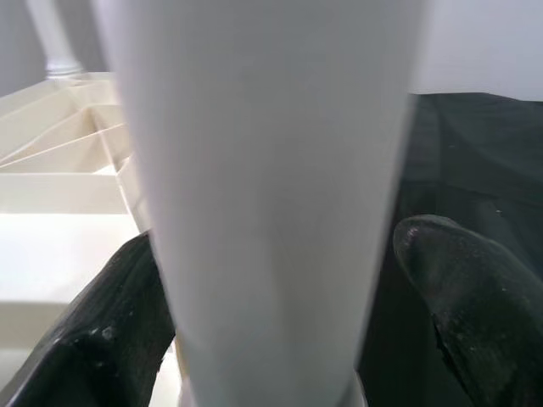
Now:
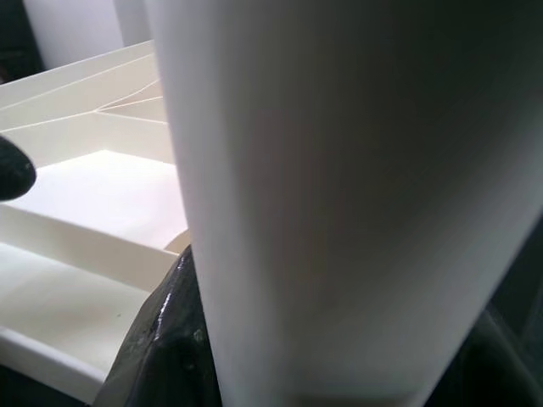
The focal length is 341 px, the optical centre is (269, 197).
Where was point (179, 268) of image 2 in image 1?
on the gripper
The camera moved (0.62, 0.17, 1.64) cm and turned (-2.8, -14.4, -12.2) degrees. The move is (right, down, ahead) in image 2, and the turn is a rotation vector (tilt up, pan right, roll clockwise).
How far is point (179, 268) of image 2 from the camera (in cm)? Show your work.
Same point in image 1: it moves with the camera, so can't triangulate
Depth by eye ≈ 6.8 cm
